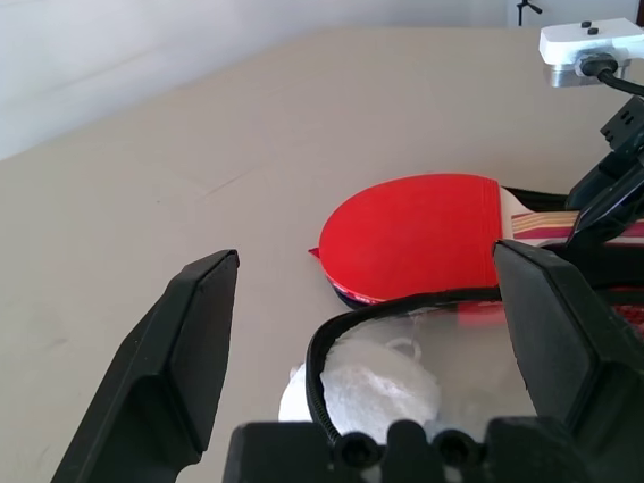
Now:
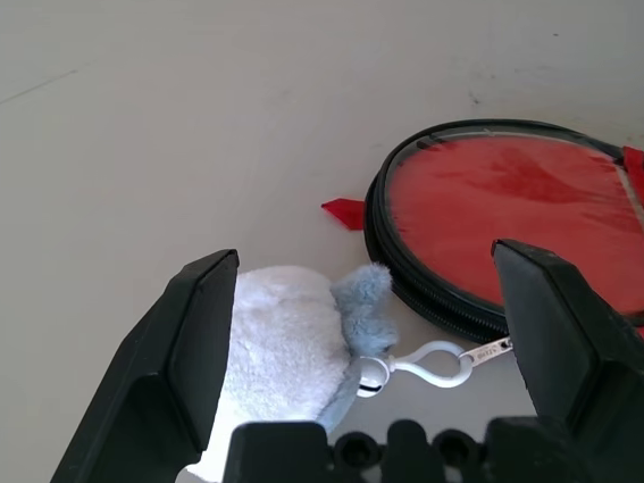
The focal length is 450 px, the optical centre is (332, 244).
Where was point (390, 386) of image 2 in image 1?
hidden
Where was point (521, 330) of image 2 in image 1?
on the gripper
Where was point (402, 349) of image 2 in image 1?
hidden
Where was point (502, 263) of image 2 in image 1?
on the gripper
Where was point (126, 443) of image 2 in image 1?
on the gripper
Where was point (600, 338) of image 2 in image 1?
on the gripper
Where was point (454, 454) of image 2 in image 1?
on the gripper
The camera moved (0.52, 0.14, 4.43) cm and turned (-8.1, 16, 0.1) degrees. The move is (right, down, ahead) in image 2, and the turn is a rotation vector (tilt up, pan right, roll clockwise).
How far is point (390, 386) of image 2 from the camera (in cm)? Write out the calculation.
In image 1: hidden, so can't triangulate
Depth by eye ≈ 21.2 cm
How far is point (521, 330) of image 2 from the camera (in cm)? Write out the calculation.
In image 1: it moves with the camera, so can't triangulate
Depth by eye ≈ 10.4 cm
